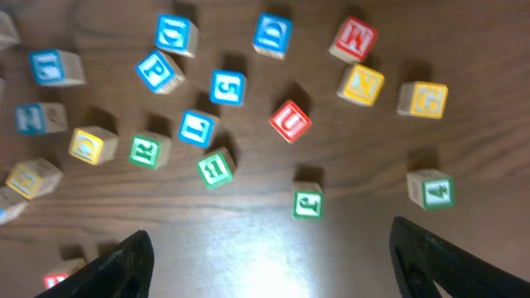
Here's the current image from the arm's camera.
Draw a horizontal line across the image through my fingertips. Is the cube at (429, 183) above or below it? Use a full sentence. The cube at (429, 183) appears above the fingertips in the image.
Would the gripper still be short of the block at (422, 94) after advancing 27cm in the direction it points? no
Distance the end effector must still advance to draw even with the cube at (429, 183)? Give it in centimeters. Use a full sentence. The forward distance from the fingertips along the gripper's pointing direction to the cube at (429, 183) is 15.6cm.
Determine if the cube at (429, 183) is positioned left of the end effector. no
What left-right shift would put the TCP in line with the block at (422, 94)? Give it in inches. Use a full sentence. Compared with the fingertips, the block at (422, 94) sits off to the side by 5.9in right.
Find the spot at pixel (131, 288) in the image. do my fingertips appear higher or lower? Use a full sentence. In the image, the fingertips appear higher than the spot at pixel (131, 288).
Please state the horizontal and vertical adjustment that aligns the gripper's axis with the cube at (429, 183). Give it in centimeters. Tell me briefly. Move 16.5cm right and 7.1cm down.
